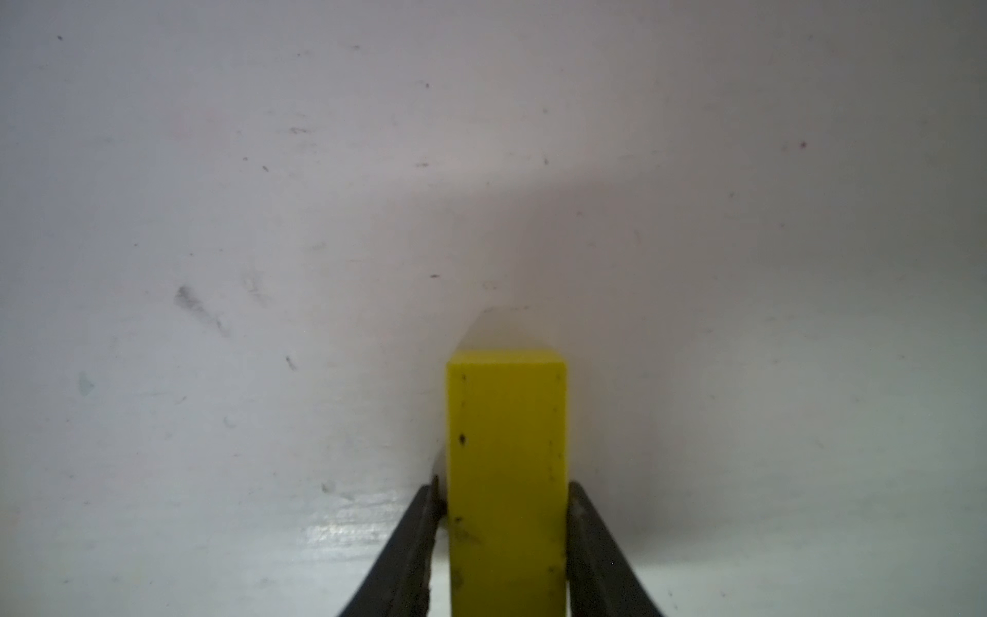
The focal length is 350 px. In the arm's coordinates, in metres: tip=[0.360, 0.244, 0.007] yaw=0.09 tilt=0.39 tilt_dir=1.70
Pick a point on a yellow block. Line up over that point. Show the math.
Yellow block: pixel (509, 487)
Going straight down, the gripper lands at: (493, 503)
Offset right in the image ≈ 0.004 m
Offset up in the image ≈ 0.017 m
Image right, in the arm's axes = (cos(yaw), sin(yaw)) = (cos(0.09), sin(0.09)) = (0.996, 0.090)
Image up, in the arm's axes = (-sin(yaw), cos(yaw)) = (-0.090, 0.996)
Move = offset right * image right + offset up * image up = 0.004 * (0.996, 0.090) + 0.017 * (-0.090, 0.996) = (0.002, 0.017) m
Goal = tip + move = (0.360, 0.244) + (0.002, 0.017) = (0.362, 0.261) m
Length of the move = sqrt(0.002^2 + 0.017^2) = 0.017 m
Lined up already (within 0.02 m)? 0.017 < 0.02, so yes
